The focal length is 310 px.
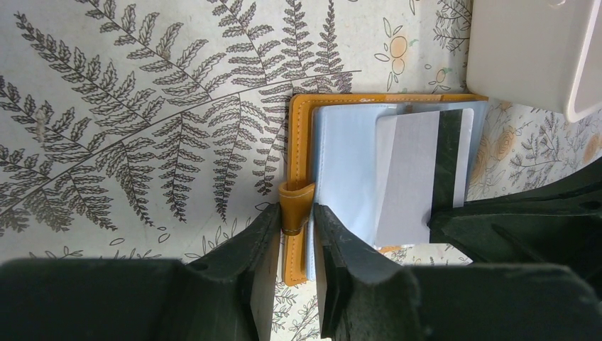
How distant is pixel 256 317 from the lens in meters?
0.07

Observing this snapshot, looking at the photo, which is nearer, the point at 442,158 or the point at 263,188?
the point at 263,188

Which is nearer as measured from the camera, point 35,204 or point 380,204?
point 35,204

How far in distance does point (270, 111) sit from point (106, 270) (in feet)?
0.36

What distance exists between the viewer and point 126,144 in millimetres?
109

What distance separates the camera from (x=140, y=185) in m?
0.12

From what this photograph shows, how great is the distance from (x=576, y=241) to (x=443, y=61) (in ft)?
0.42

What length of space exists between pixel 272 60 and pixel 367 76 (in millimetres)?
54

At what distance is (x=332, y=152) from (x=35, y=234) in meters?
0.12

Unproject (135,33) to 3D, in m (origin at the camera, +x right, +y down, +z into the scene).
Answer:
(-0.056, -0.047, 0.101)

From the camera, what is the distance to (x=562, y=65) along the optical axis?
0.15m

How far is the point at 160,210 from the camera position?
0.402 feet

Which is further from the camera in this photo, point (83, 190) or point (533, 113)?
point (533, 113)

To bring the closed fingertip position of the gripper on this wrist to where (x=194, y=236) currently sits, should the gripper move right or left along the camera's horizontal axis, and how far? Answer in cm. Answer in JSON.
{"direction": "left", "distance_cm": 4.5}

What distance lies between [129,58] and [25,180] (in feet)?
0.17

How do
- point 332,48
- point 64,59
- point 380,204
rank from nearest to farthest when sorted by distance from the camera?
1. point 64,59
2. point 332,48
3. point 380,204

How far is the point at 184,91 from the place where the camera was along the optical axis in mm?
114

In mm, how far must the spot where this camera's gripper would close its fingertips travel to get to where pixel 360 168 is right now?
41

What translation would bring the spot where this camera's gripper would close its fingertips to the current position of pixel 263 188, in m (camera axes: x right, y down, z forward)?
(-0.016, -0.012, -0.004)

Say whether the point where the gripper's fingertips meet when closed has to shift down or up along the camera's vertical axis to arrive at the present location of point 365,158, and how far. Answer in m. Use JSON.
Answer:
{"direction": "up", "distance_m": 0.027}

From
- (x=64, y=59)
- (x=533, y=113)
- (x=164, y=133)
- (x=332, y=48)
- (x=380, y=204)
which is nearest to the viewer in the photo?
(x=64, y=59)

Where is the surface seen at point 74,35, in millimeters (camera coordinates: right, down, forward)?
(-71, -43, 93)

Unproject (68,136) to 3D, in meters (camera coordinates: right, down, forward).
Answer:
(-0.077, -0.012, 0.100)

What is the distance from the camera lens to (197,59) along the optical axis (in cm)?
11.4

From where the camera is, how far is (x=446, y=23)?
0.18 metres

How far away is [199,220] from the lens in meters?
0.13
